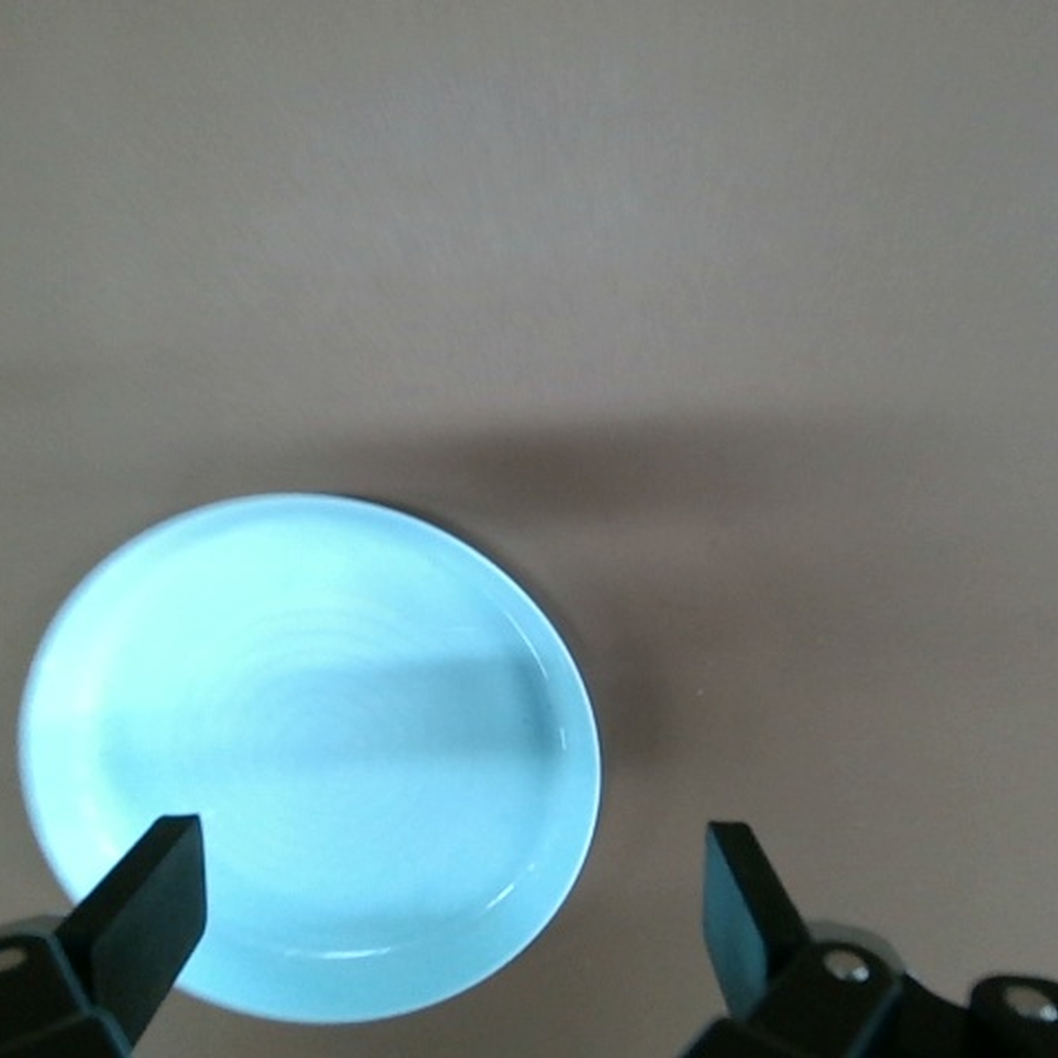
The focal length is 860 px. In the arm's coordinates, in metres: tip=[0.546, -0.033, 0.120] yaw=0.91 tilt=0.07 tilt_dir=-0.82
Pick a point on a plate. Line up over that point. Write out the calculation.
Plate: at (311, 754)
Going straight down, the gripper lands at: (486, 646)
Error right in the picture ≈ -0.061 m
Error up in the picture ≈ -0.040 m
Picture right, in the arm's axes = (cos(yaw), sin(yaw)) = (cos(0.91), sin(0.91)) = (0.614, 0.790)
Picture up, in the arm's axes = (-sin(yaw), cos(yaw)) = (-0.790, 0.614)
Move = error right × picture right + error up × picture up = -0.061 × (0.614, 0.790) + (-0.040) × (-0.790, 0.614) = (-0.006, -0.073) m
Target = tip + move = (0.546, -0.033) + (-0.006, -0.073) = (0.540, -0.106) m
Length of the move = √((-0.006)² + (-0.073)²) = 0.073 m
Lined up before the move (within 0.02 m)? 0.073 ≥ 0.02, so no
